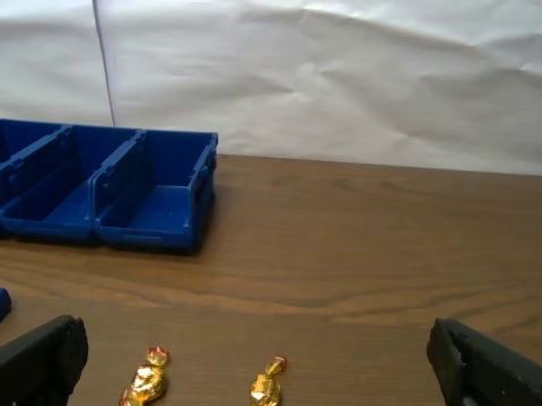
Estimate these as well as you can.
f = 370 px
From the wrist camera view, is the blue box seen at column 45, row 179 on the gripper's left side?
(a) Yes
(b) No
a
